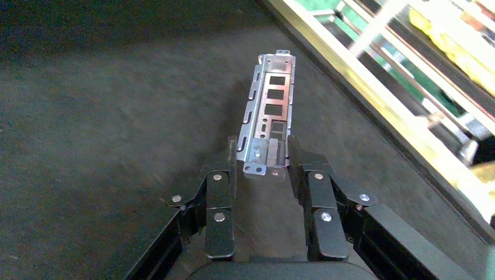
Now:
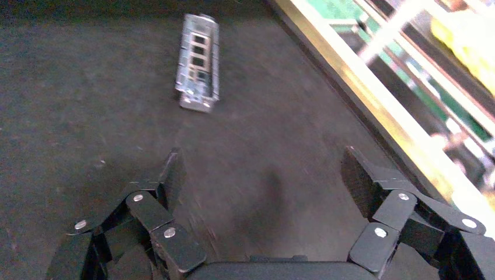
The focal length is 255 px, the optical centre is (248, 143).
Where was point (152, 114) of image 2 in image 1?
[193, 142]
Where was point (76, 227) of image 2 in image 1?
on the gripper
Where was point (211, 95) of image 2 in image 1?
moved
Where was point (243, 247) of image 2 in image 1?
hidden
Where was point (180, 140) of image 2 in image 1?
hidden
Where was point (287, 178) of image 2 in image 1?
hidden
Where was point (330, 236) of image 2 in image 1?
hidden
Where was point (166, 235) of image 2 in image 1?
on the gripper
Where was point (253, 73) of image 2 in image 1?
hidden
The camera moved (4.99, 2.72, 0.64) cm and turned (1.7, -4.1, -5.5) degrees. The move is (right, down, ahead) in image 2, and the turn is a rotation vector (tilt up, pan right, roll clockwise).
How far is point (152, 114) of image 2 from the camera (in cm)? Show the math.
Same point in image 1: (193, 142)
Lens distortion: small
Without the rotation = (193, 142) rotated by (-1.7, 4.1, 5.5) degrees = (212, 145)
Disparity in x = 212 − 152 = 60 px
Pixels from centre = 212 − 248 = -36 px
Depth = (focal length × move right − pixels from centre × move ahead) ÷ disparity = (255 × 4.99 − (-36) × 0.64) ÷ 60 = (1272.45 − (-23.04)) ÷ 60 = 1295.49 ÷ 60 = 21.6 cm
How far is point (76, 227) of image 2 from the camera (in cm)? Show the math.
Same point in image 1: it moves with the camera, so can't triangulate
Depth ≈ 9.2 cm
